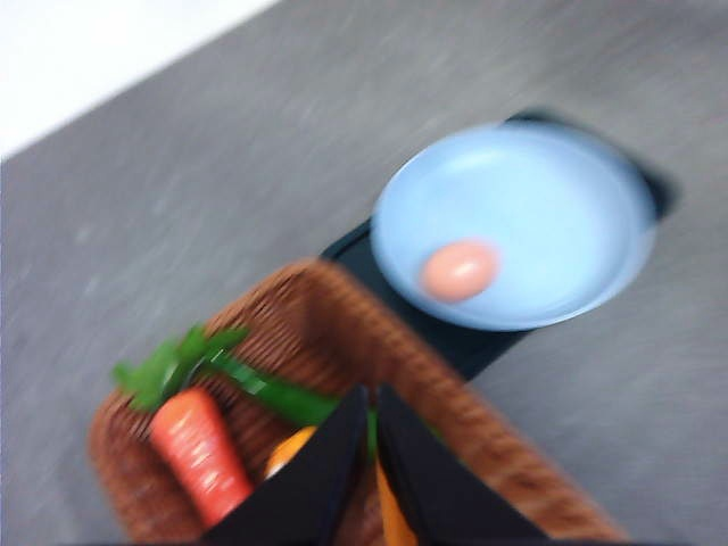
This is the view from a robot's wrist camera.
The actual distance between pixel (398,59) and pixel (60,68) is close to 388 mm.
The actual distance between pixel (609,36) and pixel (687,132) is close to 162 mm.
The actual distance between pixel (680,206) and pixel (604,432) is close to 206 mm.
